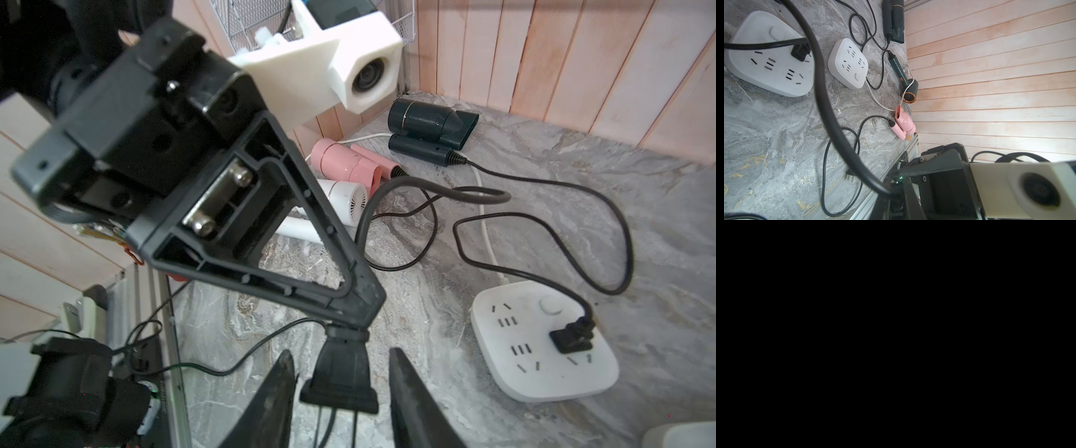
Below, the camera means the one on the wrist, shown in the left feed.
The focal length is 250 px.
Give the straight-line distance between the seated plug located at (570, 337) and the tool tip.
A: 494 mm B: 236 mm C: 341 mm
B
